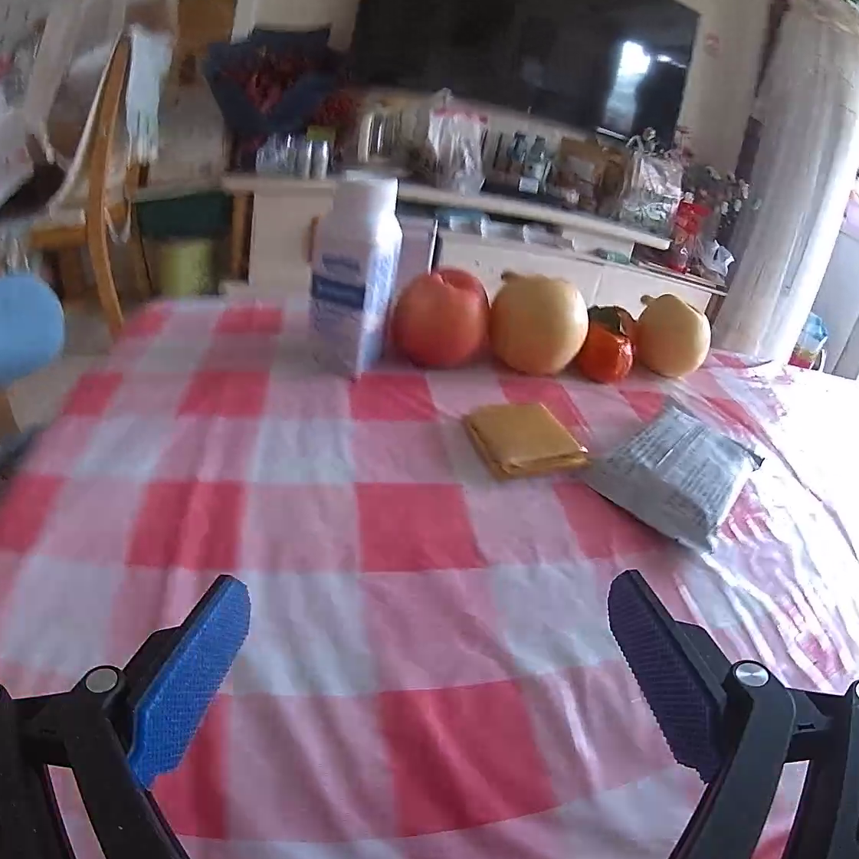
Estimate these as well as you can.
Q1. Given that the grey foil packet at (679,466) won't move, must the small gold packet at (523,439) go left or right to reach it? Answer in JSON.
A1. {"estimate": "right"}

Q2. Seen in the photo, is the grey foil packet at (679,466) positioned left or right of the apple at (441,319)? Answer in JSON.
A2. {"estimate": "right"}

Q3. When the milk carton at (357,273) is moved to the grey foil packet at (679,466), is the motion up or down in the image? Answer in JSON.
A3. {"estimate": "down"}

Q4. Robot gripper fingers open to 1 inch: is the small gold packet at (523,439) too wide to fit between them? Answer in JSON.
A4. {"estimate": true}

Q5. In the picture, would the milk carton at (357,273) be moved right or left to get to the small gold packet at (523,439)? Answer in JSON.
A5. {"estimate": "right"}

Q6. On the screen, to get to the apple at (441,319), which vertical direction does the grey foil packet at (679,466) need to take? Answer in JSON.
A6. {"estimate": "up"}

